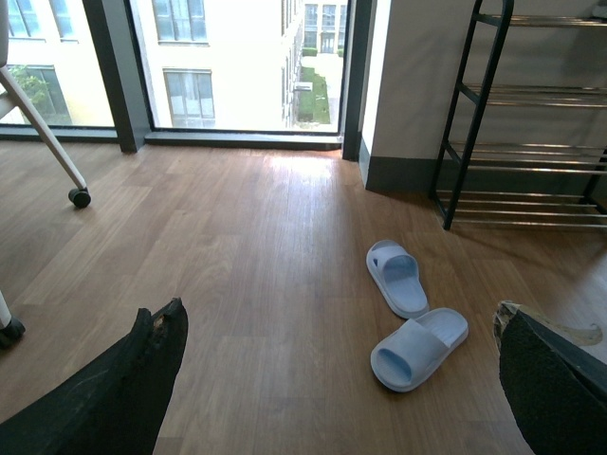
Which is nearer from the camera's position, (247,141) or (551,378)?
(551,378)

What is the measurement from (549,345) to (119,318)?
0.798 metres

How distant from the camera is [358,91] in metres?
1.257

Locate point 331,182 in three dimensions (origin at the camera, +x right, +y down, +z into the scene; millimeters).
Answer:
(94, -162, 1227)

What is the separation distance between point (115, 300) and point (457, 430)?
2.234 feet

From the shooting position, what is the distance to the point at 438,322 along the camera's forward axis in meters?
0.709

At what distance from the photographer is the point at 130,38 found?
1.399 m

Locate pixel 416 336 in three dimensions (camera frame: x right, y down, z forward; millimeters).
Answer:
(196, 178, 647)

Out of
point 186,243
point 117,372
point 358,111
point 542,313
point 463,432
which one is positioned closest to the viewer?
point 117,372

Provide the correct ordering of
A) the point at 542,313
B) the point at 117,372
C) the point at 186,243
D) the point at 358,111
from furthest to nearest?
the point at 358,111 > the point at 186,243 > the point at 542,313 > the point at 117,372

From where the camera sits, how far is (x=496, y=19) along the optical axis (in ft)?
2.400

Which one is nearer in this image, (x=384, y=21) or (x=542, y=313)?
(x=542, y=313)

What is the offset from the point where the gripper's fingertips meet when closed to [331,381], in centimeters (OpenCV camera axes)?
(4.0, 22.8, 52.8)

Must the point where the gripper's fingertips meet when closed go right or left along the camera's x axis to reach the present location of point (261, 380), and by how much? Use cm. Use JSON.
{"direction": "left", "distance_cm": 7.7}

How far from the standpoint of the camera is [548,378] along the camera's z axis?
78 millimetres

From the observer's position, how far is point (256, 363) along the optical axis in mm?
656

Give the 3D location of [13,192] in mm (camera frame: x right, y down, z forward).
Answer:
(-924, -127, 1197)

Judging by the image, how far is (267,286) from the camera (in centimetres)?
81.2

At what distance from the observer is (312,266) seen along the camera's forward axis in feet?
2.841

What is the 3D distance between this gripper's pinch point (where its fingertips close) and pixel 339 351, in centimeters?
61.0

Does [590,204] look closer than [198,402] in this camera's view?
No

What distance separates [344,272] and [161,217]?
54.9 cm

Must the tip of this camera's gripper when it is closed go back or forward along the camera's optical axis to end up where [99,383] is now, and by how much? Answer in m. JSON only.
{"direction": "back", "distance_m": 0.034}

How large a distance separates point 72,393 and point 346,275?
0.790 meters

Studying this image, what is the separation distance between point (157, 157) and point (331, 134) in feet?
2.275

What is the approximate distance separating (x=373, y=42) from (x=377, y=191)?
0.452 meters

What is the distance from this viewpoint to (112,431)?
0.222 ft
